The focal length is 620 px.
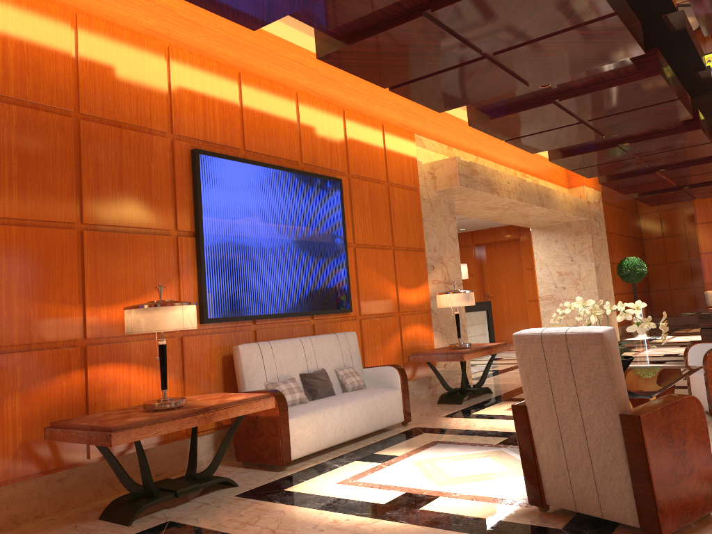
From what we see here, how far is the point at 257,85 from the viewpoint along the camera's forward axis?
593 cm

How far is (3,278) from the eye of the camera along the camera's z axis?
12.6ft

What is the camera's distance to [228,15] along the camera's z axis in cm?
438

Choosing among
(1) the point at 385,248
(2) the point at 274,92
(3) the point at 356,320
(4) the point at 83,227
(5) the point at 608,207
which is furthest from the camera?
(5) the point at 608,207

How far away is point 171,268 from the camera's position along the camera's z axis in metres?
4.84

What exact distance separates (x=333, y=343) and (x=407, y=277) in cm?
205

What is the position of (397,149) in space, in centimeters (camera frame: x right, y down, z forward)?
(53, -118, 788)

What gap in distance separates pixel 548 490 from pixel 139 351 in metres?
2.95

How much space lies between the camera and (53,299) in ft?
13.3

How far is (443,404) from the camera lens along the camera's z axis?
7.08 meters

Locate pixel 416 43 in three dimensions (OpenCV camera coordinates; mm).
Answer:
(496, -1641, 5082)

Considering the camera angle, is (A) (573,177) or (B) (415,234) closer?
(B) (415,234)

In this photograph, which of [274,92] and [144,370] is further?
[274,92]

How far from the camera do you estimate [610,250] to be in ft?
51.8

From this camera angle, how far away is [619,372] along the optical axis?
2810mm

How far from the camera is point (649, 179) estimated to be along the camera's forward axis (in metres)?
12.2

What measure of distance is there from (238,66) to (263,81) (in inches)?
11.8

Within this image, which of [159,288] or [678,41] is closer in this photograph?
[159,288]

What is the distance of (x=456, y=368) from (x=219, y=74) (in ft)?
16.7

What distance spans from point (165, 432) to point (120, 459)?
3.31ft

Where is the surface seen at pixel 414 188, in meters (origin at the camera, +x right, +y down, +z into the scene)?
(0.77, -0.72, 8.12)

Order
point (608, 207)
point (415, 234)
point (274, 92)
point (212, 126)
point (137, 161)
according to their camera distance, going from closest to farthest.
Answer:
point (137, 161), point (212, 126), point (274, 92), point (415, 234), point (608, 207)

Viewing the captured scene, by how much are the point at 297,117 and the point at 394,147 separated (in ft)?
5.98
